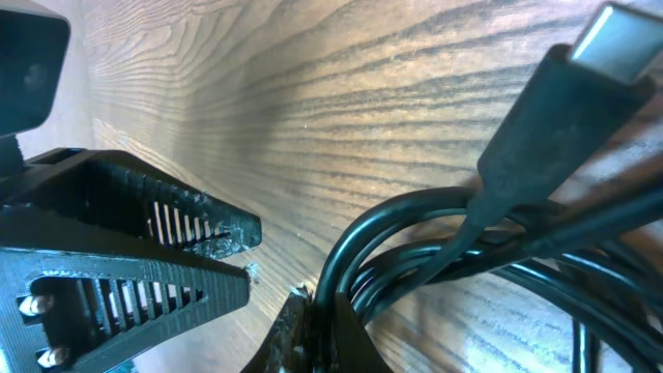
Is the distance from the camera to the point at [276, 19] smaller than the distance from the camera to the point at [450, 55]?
No
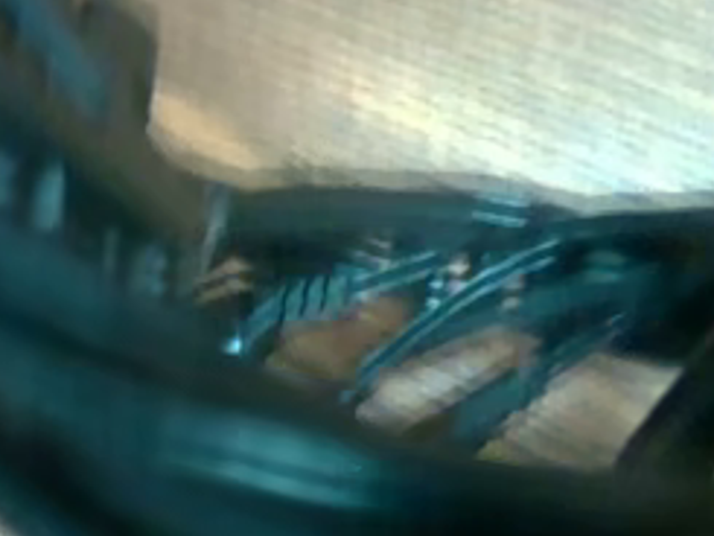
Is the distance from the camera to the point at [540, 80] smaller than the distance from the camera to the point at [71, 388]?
No
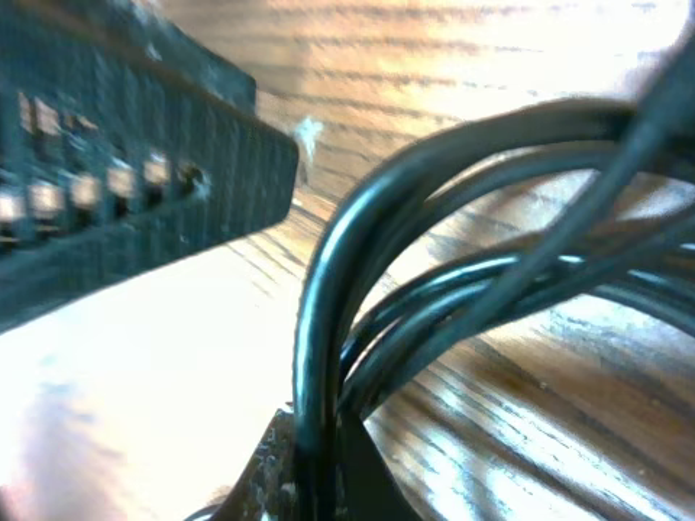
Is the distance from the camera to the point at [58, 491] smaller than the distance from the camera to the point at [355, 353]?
No
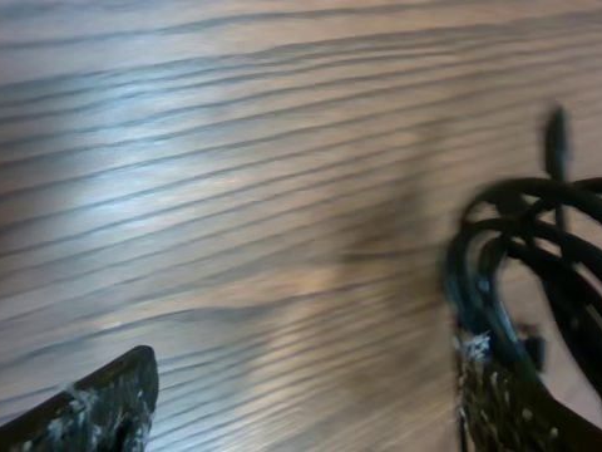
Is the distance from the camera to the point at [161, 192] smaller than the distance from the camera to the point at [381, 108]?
Yes
